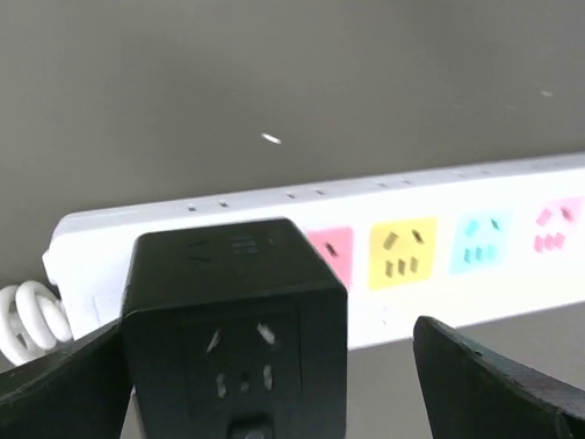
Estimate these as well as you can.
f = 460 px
What depth would a depth sensor at the camera report for the black cube plug? -> 5 inches
